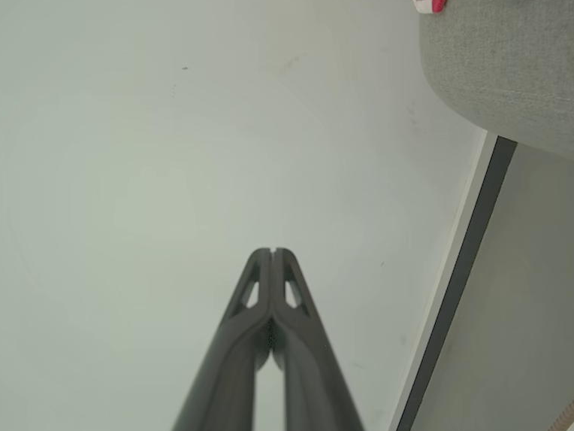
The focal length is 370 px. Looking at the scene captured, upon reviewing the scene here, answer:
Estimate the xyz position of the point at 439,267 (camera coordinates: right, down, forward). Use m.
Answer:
(0.315, 0.108, 0.771)

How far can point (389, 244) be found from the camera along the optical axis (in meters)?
0.738

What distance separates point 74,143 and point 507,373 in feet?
2.835

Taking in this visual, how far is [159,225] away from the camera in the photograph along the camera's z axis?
0.678 metres

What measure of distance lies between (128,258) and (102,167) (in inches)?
7.17

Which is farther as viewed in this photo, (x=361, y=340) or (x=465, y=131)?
(x=361, y=340)

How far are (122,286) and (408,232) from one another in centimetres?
58.4

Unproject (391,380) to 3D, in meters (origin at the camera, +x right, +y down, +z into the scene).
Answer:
(0.255, 0.406, 0.887)

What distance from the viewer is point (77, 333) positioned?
754 mm

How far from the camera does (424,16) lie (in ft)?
1.138

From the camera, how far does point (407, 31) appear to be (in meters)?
0.592

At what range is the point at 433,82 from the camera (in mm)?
371

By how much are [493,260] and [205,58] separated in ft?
2.108

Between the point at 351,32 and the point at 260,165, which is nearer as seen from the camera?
the point at 351,32

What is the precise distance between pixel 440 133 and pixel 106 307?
734mm

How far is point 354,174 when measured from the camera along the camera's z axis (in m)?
0.673

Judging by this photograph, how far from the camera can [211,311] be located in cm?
75.9

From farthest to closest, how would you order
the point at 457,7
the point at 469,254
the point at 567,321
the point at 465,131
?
the point at 469,254 → the point at 465,131 → the point at 567,321 → the point at 457,7

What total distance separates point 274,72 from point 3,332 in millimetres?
771

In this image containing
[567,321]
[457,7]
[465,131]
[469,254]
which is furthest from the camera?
[469,254]

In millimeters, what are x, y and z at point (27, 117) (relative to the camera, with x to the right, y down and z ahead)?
(-430, -162, 587)

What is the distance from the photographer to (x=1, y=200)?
24.95 inches

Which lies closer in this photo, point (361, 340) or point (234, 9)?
point (234, 9)
